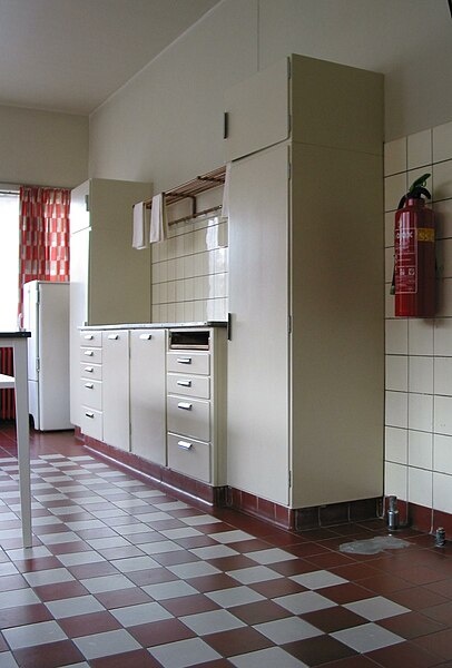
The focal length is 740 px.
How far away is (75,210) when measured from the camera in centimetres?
641

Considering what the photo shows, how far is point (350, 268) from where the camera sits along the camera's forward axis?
11.6ft

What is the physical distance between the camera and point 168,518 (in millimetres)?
3643

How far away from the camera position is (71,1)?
16.6 ft

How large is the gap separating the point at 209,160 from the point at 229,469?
92.2 inches

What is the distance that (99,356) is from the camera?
5434mm

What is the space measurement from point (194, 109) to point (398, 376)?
288 cm

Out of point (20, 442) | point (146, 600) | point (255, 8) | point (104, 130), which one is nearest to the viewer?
point (146, 600)

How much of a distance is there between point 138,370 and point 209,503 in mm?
1187

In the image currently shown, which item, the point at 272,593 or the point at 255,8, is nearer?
the point at 272,593

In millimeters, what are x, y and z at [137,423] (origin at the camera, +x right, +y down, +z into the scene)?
(-563, 570, 4738)

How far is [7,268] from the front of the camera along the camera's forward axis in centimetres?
730

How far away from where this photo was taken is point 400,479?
139 inches

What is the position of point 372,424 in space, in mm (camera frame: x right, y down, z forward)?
(707, 438, 3596)

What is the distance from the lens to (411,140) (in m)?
3.46

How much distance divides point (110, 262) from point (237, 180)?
2.45 meters

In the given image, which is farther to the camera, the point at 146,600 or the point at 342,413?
the point at 342,413

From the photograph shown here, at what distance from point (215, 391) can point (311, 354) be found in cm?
64

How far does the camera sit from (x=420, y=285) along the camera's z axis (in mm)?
3184

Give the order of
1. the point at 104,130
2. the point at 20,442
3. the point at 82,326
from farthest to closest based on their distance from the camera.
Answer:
the point at 104,130, the point at 82,326, the point at 20,442

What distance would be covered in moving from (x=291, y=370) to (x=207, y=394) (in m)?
0.66

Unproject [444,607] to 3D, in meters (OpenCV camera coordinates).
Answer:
(0.72, 0.90, 2.44)

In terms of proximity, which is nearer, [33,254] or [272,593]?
[272,593]
